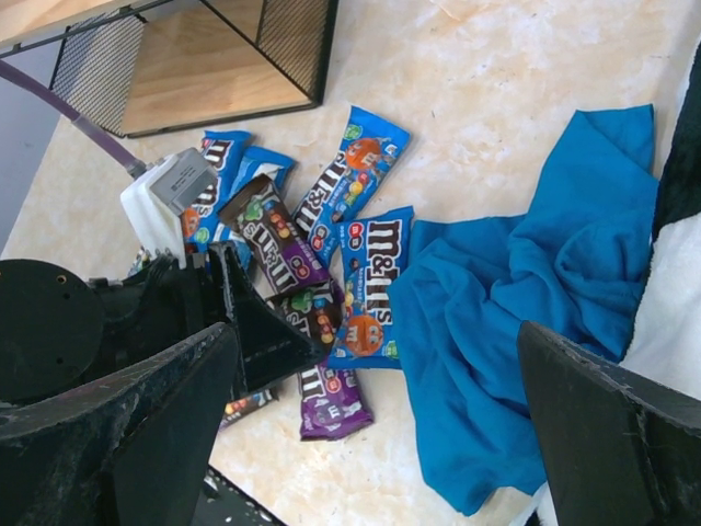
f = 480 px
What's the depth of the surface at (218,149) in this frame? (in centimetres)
Looks like 48.7 centimetres.
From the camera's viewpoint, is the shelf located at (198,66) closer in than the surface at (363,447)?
Nope
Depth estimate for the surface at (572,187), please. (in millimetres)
I'd estimate 301 millimetres.
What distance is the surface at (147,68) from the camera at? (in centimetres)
That's 60.3 centimetres.
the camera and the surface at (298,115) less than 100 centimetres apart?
Yep
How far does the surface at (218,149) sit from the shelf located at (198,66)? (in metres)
That's roughly 0.133 metres.
